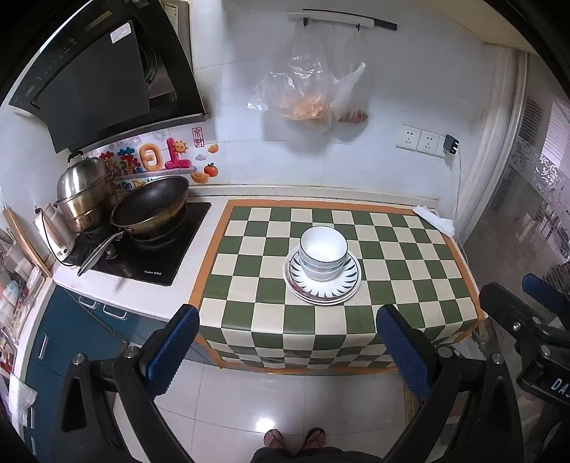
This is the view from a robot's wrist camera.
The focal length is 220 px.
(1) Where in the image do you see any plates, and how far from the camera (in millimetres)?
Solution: (322, 285), 557 mm
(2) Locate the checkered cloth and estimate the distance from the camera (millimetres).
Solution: (249, 313), 527 mm
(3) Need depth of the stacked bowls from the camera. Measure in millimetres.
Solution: Close to 535 mm.
